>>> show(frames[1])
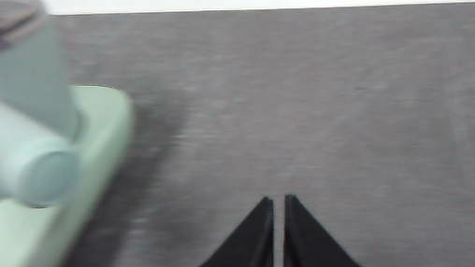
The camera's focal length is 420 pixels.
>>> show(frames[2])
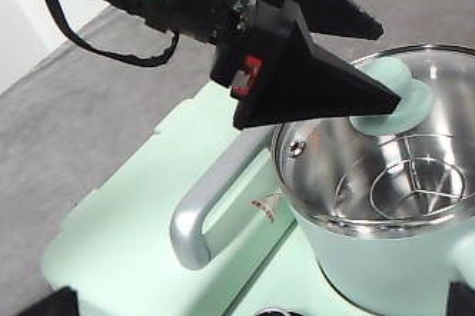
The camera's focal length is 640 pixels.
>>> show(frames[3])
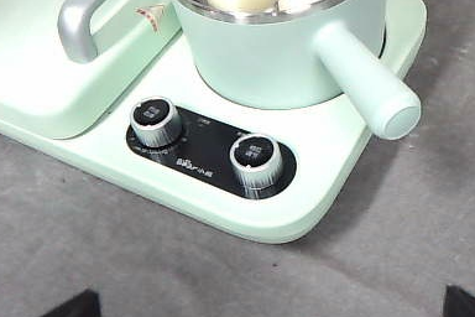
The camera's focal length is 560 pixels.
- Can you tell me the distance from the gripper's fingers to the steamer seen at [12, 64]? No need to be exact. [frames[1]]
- 19 centimeters.
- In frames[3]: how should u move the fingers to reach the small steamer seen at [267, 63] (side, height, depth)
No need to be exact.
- Left by 0 centimeters, up by 1 centimeter and forward by 27 centimeters.
